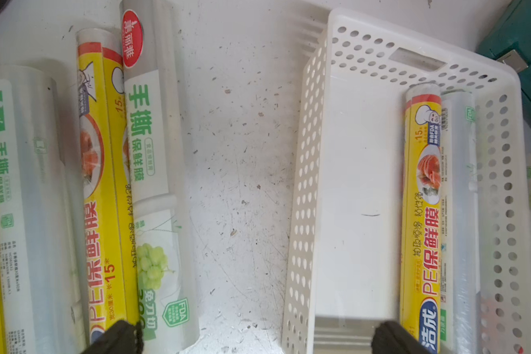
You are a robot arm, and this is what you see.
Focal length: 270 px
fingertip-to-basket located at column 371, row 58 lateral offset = 13 cm right.
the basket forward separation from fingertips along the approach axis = 27 cm.
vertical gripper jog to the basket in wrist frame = 7 cm up.
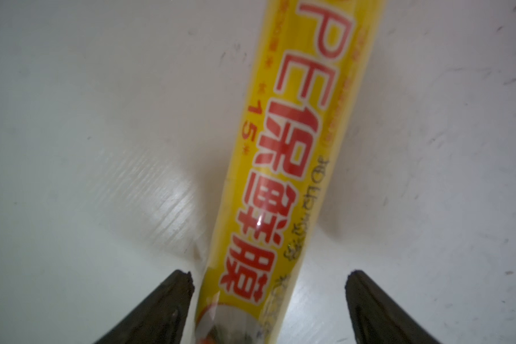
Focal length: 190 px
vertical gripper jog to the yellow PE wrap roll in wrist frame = 10 cm up.
